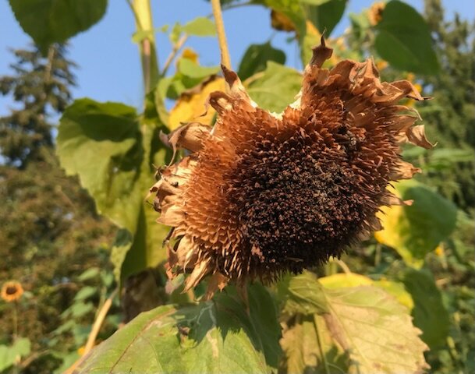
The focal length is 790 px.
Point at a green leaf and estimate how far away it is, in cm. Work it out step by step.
Location: (116, 174)
Opposite edges: (88, 99), (149, 266)
Apparent size = sqrt((149 - 88)^2 + (266 - 99)^2) = 178 px
Physical size ≈ 17.8 cm
Distance from the camera = focal length * physical size / apparent size = 790 * 17.8 / 178 = 79.0 cm
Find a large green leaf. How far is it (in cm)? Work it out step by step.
Location: (191, 339)
Opposite edges: (82, 361), (277, 325)
Apparent size = sqrt((277 - 82)^2 + (361 - 325)^2) = 198 px
Physical size ≈ 15.5 cm
Distance from the camera = focal length * physical size / apparent size = 790 * 15.5 / 198 = 61.8 cm
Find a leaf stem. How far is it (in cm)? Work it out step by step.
Location: (99, 322)
Opposite edges: (83, 354), (115, 288)
Apparent size = sqrt((115 - 83)^2 + (354 - 288)^2) = 73 px
Physical size ≈ 7.2 cm
Distance from the camera = focal length * physical size / apparent size = 790 * 7.2 / 73 = 77.9 cm
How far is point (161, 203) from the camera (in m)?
0.604
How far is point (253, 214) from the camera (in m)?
0.578
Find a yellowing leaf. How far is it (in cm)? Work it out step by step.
Location: (367, 281)
Opposite edges: (318, 278), (412, 298)
Apparent size = sqrt((412 - 318)^2 + (298 - 278)^2) = 96 px
Physical size ≈ 10.1 cm
Distance from the camera = focal length * physical size / apparent size = 790 * 10.1 / 96 = 83.1 cm
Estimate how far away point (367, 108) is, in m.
0.595
